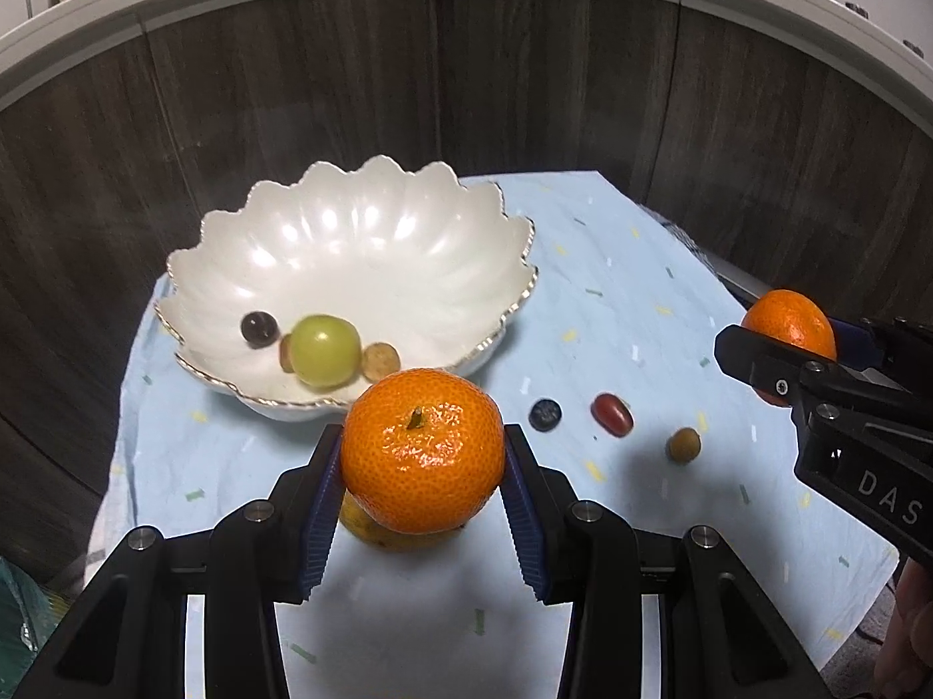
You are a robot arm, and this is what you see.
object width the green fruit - 45 millimetres
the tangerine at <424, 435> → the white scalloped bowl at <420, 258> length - 286 millimetres
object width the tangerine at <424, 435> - 42 millimetres
